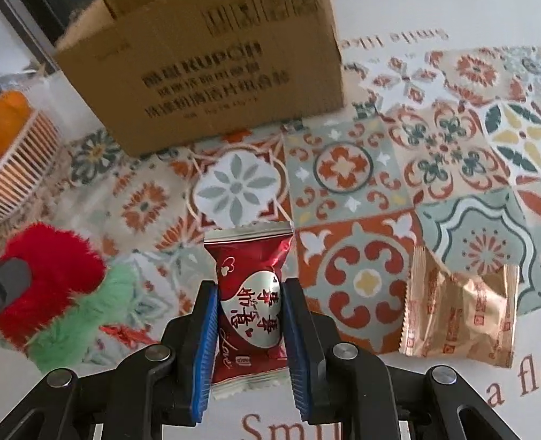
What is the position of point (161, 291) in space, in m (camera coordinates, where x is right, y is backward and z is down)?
(-0.086, -0.250, 0.058)

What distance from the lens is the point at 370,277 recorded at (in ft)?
0.716

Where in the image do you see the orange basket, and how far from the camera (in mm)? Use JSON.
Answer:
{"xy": [13, 162], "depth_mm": 317}

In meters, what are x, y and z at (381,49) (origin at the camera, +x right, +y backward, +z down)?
(0.134, -0.336, -0.198)

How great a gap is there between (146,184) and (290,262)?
172 millimetres

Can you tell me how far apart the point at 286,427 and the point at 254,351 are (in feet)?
0.372

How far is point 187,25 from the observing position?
0.683 ft

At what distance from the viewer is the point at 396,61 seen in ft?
1.048

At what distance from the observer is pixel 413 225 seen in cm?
22.7

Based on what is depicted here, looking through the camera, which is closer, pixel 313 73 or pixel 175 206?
pixel 313 73

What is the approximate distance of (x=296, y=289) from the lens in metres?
0.111

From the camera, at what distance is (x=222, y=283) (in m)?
0.114

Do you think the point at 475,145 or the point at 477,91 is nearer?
the point at 475,145

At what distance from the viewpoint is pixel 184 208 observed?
0.935ft

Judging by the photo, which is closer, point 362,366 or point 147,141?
point 362,366

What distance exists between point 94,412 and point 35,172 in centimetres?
41.5

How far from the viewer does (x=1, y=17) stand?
0.995 meters

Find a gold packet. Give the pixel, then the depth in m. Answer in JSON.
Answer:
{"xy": [457, 312], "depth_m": 0.163}

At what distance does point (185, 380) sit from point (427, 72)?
0.358 m

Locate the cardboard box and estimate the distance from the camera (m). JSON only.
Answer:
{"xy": [211, 60], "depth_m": 0.239}
